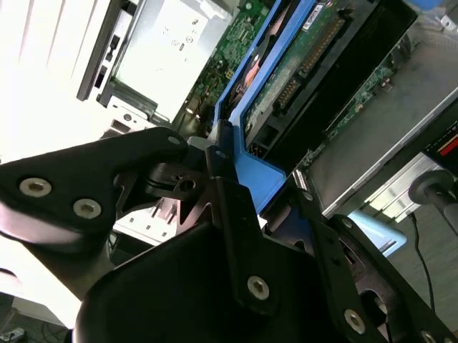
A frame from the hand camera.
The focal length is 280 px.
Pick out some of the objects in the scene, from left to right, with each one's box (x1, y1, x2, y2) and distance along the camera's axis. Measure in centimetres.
- green circuit board: [186, 0, 269, 115]; 44.1 cm
- light blue plastic part: [214, 0, 315, 214]; 13.2 cm
- green circuit board: [244, 1, 344, 134]; 11.8 cm
- green circuit board: [301, 61, 395, 167]; 42.9 cm
- light blue plastic part: [349, 211, 406, 257]; 59.8 cm

